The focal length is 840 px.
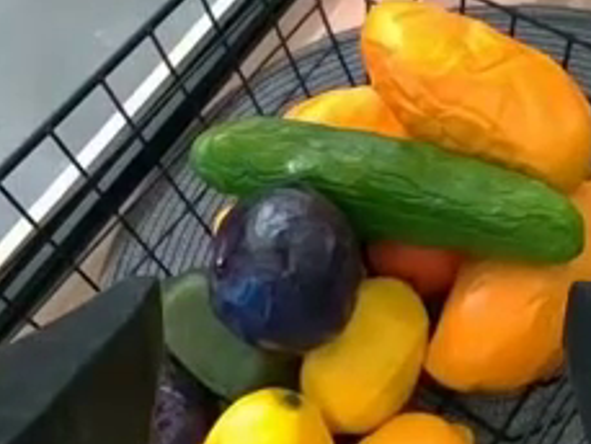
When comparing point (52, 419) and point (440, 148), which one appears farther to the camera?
point (440, 148)

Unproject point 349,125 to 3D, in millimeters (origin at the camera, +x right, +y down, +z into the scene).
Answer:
(23, -42, 360)

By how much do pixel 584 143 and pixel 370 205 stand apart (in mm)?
87

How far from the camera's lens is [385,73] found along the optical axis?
32.4 centimetres

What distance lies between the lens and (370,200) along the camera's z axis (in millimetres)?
334

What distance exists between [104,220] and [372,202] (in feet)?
0.547

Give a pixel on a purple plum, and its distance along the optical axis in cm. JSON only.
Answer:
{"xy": [287, 264], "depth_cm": 30.5}

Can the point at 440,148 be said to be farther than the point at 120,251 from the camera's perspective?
No

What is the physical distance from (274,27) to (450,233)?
20.5 cm

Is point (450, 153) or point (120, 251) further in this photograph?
point (120, 251)

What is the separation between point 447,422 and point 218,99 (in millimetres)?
225

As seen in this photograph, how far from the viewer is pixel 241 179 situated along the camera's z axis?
0.354m

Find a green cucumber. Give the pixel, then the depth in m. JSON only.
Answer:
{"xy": [393, 189], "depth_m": 0.329}

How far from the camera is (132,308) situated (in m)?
0.095

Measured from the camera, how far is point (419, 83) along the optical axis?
31.9 centimetres

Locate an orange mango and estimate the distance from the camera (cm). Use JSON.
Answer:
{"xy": [478, 86], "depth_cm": 31.7}

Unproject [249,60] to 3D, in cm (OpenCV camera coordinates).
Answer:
(-2.7, -9.2, 47.3)

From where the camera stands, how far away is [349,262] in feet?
1.028

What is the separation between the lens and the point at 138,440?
97 mm

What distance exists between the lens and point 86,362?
79 mm
